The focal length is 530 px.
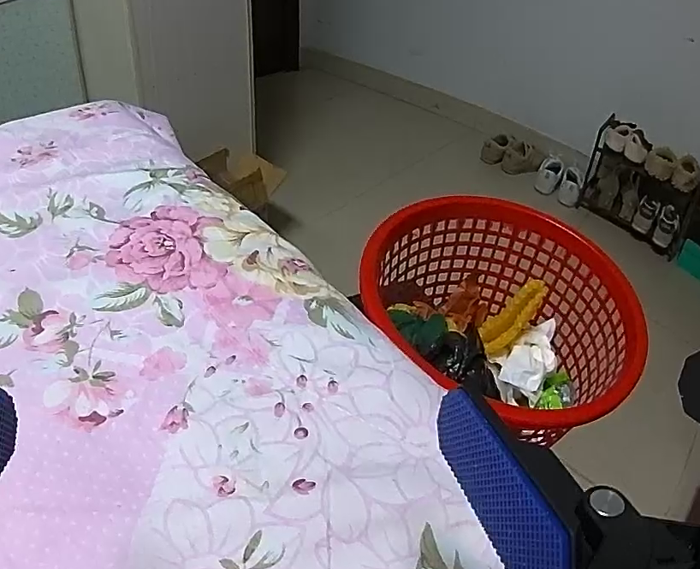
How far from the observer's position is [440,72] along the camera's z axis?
82.43 inches

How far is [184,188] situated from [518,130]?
188.4 cm

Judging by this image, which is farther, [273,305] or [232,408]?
[273,305]

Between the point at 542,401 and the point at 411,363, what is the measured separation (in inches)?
6.32

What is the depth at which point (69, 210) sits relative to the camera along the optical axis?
0.323 metres

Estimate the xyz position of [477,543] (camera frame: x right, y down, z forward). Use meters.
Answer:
(0.057, 0.104, 0.193)

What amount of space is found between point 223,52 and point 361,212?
64.2 centimetres

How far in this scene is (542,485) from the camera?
8.2cm

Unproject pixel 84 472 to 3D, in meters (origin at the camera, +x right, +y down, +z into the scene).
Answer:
(-0.108, 0.083, 0.193)

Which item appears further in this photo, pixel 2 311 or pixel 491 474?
pixel 2 311

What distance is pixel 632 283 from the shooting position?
1436 millimetres

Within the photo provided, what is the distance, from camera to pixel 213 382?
23.8 centimetres

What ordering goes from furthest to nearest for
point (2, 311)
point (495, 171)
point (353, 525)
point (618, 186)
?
point (495, 171), point (618, 186), point (2, 311), point (353, 525)

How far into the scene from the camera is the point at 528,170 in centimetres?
184.2

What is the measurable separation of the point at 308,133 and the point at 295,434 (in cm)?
181.4

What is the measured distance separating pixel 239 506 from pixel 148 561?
1.65 inches

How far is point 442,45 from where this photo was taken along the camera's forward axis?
6.600 ft

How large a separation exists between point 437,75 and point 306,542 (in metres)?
2.198

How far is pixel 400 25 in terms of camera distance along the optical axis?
2075 millimetres

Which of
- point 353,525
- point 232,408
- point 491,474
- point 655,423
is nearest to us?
point 491,474

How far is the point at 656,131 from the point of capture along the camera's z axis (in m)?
1.600

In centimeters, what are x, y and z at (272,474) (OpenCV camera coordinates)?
(-2.9, 7.8, 20.5)

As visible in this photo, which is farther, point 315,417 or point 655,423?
point 655,423
